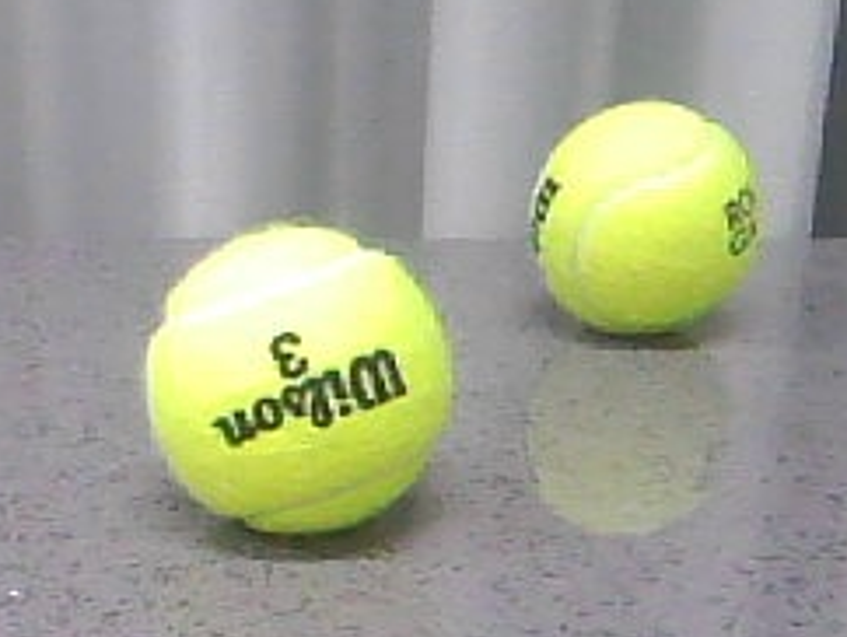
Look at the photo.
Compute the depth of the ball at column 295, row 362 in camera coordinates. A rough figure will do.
approx. 36 cm
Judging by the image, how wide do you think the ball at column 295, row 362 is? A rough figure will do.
approx. 7 cm
